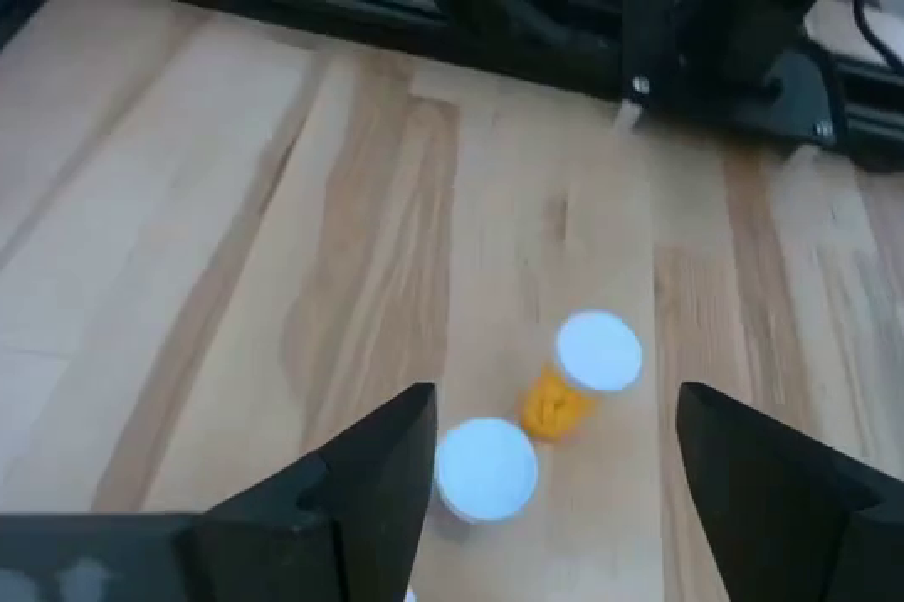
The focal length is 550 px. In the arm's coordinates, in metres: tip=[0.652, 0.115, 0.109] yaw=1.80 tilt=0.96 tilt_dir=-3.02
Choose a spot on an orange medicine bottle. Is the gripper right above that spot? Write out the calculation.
Orange medicine bottle: at (593, 369)
Spot straight below the gripper: (507, 459)
Gap right in the picture ≈ 0.026 m
Gap up in the picture ≈ 0.028 m
Picture right, in the arm's axes = (cos(yaw), sin(yaw)) = (cos(1.80), sin(1.80)) = (-0.227, 0.974)
Picture up, in the arm's axes = (-sin(yaw), cos(yaw)) = (-0.974, -0.227)
Move = gap right * picture right + gap up * picture up = 0.026 * (-0.227, 0.974) + 0.028 * (-0.974, -0.227) = (-0.033, 0.019) m
New position = tip + move = (0.652, 0.115) + (-0.033, 0.019) = (0.619, 0.134) m
Distance to move = sqrt((-0.033)^2 + 0.019^2) = 0.038 m
Lined up (within 0.02 m)? 0.038 >= 0.02, so no
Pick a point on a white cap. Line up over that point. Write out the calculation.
White cap: at (484, 454)
Spot straight below the gripper: (507, 459)
Gap right in the picture ≈ -0.006 m
Gap up in the picture ≈ 0.001 m
Picture right, in the arm's axes = (cos(yaw), sin(yaw)) = (cos(1.80), sin(1.80)) = (-0.227, 0.974)
Picture up, in the arm's axes = (-sin(yaw), cos(yaw)) = (-0.974, -0.227)
Move = gap right * picture right + gap up * picture up = -0.006 * (-0.227, 0.974) + 0.001 * (-0.974, -0.227) = (0.000, -0.006) m
New position = tip + move = (0.652, 0.115) + (0.000, -0.006) = (0.652, 0.109) m
Distance to move = sqrt(0.000^2 + (-0.006)^2) = 0.006 m
Lined up to begin with (within 0.02 m)? 0.006 < 0.02, so yes
